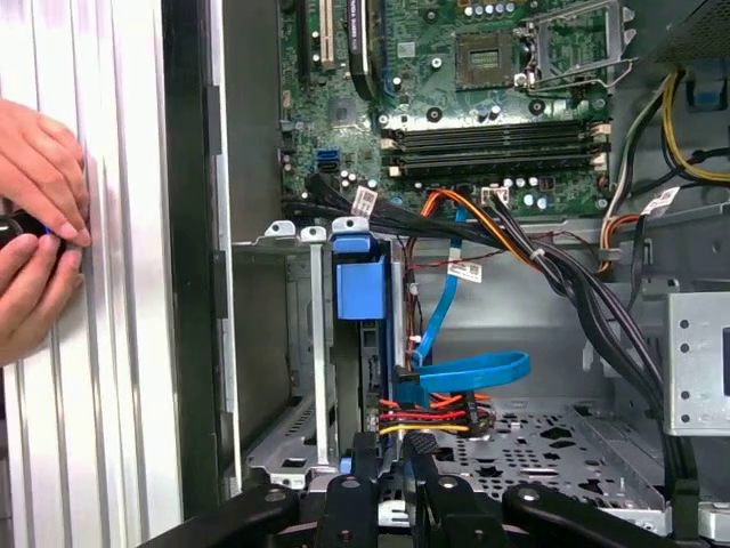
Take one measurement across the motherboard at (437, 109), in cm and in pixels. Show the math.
Physical span ≈ 24.6 cm
Edges: (282, 109), (610, 109)
Span in the image = 610 − 282 = 328 px
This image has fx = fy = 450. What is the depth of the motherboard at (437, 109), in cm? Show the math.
Depth = focal length × physical span / span in the image = 450 × 24.6 / 328 = 33.8 cm
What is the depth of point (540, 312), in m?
0.35
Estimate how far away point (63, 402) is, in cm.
41.7
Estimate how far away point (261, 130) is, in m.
0.32
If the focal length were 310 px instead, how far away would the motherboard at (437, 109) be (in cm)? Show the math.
Depth = focal length × physical span / span in the image = 310 × 24.6 / 328 = 23.2 cm
